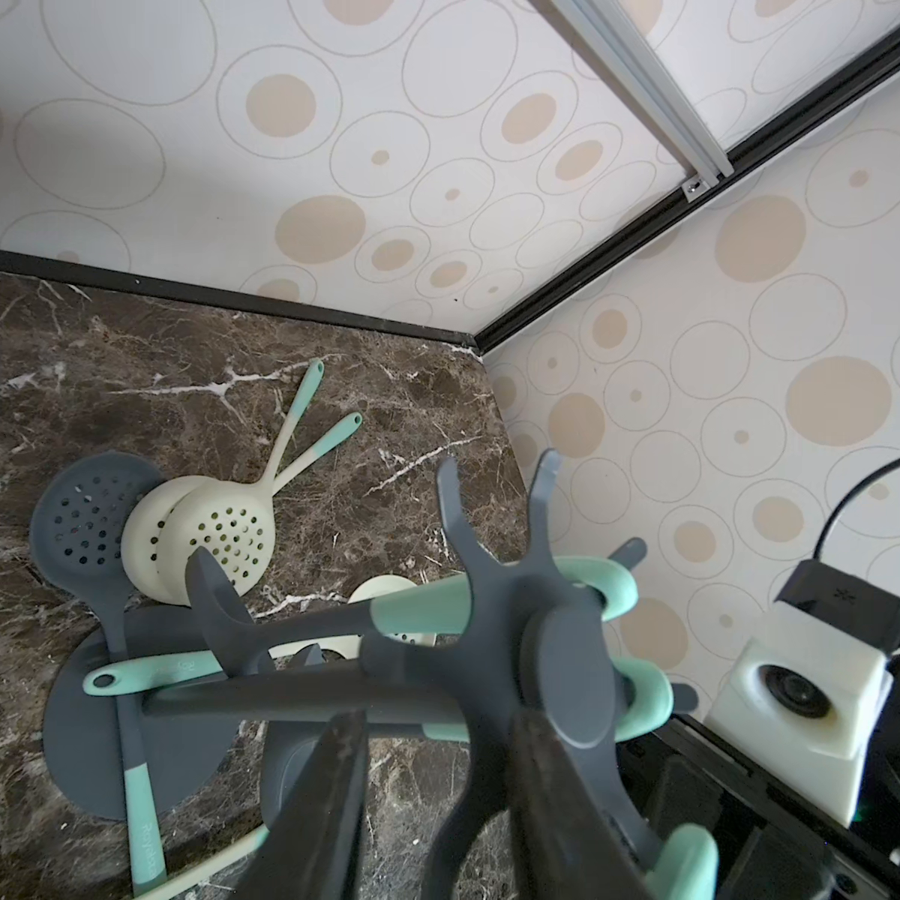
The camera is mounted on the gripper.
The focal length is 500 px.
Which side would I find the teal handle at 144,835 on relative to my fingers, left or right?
left

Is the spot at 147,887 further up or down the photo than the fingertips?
down

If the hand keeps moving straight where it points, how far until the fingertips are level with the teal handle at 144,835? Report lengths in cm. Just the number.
13.6

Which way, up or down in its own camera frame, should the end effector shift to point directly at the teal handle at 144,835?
down

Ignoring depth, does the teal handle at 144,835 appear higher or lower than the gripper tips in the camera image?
lower

